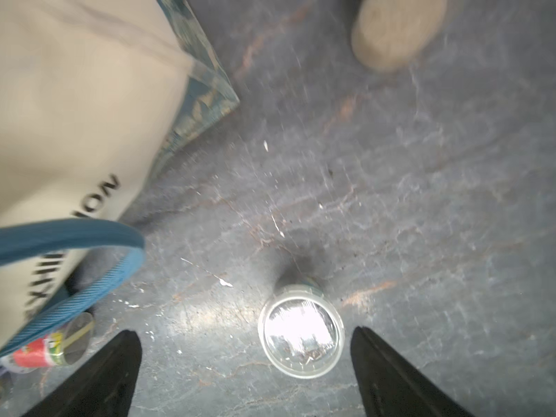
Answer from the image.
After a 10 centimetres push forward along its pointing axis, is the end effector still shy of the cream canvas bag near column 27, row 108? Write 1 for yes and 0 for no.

0

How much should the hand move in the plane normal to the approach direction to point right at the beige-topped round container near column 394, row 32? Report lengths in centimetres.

It's 11.9 centimetres right and 12.1 centimetres up in the gripper's frame.

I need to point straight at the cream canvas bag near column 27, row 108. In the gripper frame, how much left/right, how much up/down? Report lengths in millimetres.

The sideways and vertical offset from the gripper's axis to the cream canvas bag near column 27, row 108 is 93 millimetres left and 79 millimetres up.

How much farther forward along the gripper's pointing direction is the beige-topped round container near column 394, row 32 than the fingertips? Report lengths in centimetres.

About 16.5 centimetres.

